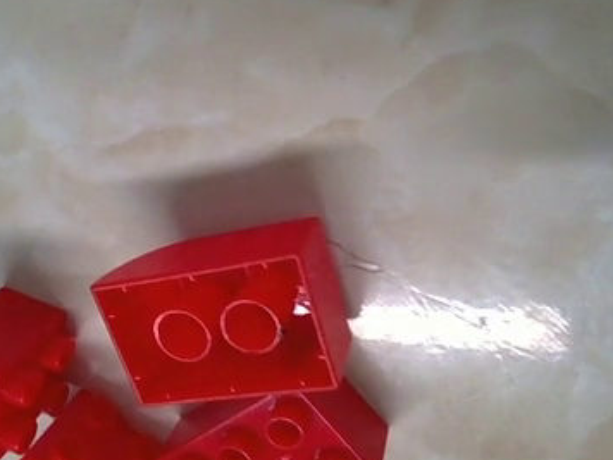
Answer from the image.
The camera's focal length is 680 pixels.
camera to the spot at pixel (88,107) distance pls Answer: 15.2 cm, roughly.
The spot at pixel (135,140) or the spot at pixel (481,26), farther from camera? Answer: The more distant is the spot at pixel (135,140).
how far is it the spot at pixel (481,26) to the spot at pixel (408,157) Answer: Straight line: 2.8 cm.
